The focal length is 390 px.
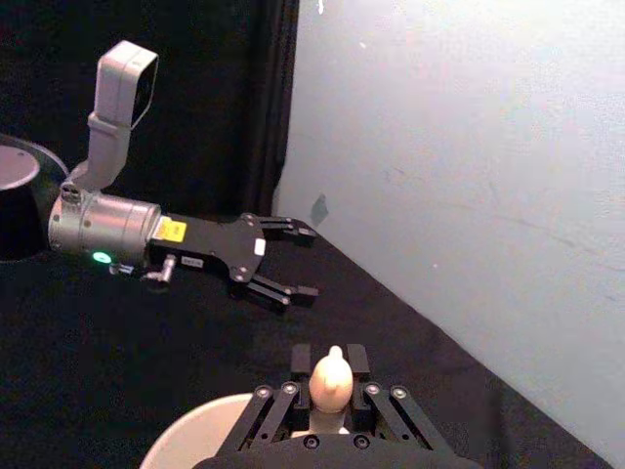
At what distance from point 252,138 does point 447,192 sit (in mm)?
566

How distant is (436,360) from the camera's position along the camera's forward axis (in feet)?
1.490

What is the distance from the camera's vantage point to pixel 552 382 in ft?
1.322

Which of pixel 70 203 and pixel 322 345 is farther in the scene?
pixel 322 345

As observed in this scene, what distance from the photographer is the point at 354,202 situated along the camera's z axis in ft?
2.342

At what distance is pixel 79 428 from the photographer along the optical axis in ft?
0.967

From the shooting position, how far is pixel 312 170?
2.774ft

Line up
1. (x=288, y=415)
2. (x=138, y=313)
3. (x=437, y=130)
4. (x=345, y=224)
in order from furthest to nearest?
1. (x=345, y=224)
2. (x=437, y=130)
3. (x=138, y=313)
4. (x=288, y=415)

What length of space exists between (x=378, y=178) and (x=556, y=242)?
30.9 cm

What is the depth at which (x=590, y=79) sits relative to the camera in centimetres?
36.6

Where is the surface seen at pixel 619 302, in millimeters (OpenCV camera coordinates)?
(284, 62, 350)

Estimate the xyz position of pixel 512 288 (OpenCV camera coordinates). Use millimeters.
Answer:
(233, 62, 442)

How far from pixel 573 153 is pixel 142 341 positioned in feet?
1.581

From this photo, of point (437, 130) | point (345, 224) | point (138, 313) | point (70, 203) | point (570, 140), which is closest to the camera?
point (70, 203)

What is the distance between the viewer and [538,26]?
40.8cm

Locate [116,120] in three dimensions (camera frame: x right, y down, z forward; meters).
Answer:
(-0.125, -0.074, 0.247)

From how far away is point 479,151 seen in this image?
47.7 cm

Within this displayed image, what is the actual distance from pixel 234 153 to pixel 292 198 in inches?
7.47

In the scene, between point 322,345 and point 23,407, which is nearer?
point 23,407

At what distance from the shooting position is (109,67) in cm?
22.4

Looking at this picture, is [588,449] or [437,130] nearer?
[588,449]

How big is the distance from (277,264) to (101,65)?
0.460m

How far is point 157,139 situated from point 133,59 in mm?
703
